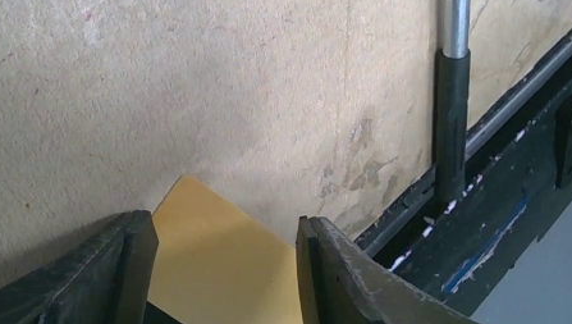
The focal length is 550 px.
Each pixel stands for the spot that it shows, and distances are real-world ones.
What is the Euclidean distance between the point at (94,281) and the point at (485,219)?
27.6cm

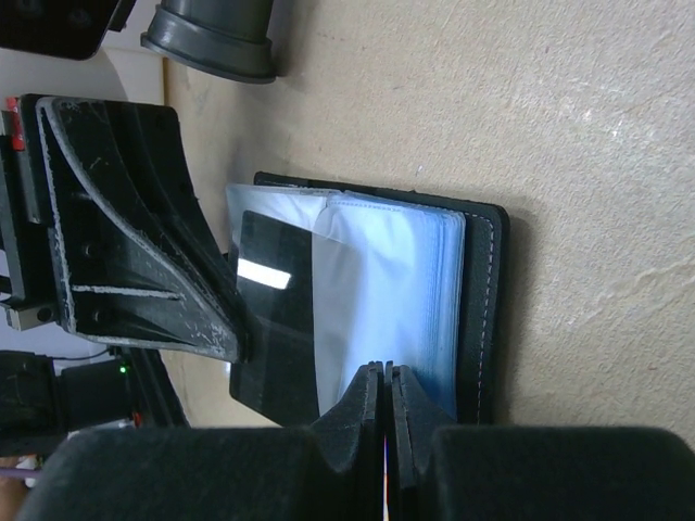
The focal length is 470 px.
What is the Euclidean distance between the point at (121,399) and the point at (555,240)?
47.7cm

